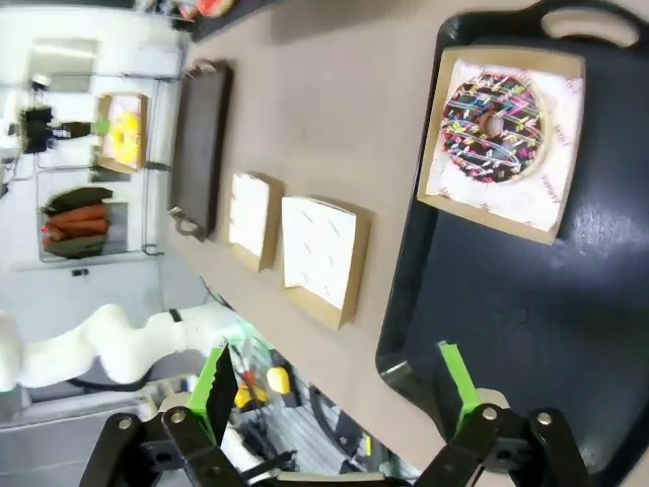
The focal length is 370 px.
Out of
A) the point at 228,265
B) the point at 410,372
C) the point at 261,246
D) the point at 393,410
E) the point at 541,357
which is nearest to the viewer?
the point at 541,357

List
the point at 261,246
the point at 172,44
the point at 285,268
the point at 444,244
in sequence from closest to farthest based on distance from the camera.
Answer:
1. the point at 444,244
2. the point at 285,268
3. the point at 261,246
4. the point at 172,44

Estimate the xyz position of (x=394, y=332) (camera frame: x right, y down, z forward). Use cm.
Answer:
(7.4, 8.4, 37.8)

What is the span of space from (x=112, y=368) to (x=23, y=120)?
0.583m

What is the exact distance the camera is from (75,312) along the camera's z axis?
3.587 m

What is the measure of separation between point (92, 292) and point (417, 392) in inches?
171.45

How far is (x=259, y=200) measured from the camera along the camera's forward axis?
57.1cm

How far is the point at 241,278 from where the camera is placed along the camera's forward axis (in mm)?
673

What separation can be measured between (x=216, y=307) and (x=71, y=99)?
345.4 centimetres

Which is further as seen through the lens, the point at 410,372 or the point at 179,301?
the point at 179,301

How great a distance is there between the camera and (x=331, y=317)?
1.527 ft

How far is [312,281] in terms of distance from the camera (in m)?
0.509

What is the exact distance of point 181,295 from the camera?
3575mm

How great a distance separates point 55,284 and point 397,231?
4.311 metres

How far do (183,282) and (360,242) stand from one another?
3399mm

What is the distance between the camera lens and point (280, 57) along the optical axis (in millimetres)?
532

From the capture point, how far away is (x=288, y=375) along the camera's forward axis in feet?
2.689

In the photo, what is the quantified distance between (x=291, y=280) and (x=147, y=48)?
12.727ft

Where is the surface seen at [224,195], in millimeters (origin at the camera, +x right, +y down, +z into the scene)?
(-198, -112, 702)

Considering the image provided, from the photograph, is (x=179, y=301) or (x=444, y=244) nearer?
(x=444, y=244)

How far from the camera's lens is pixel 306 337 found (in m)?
0.533

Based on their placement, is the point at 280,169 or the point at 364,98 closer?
the point at 364,98

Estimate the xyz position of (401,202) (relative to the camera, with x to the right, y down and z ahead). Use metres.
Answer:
(0.081, -0.053, 0.386)
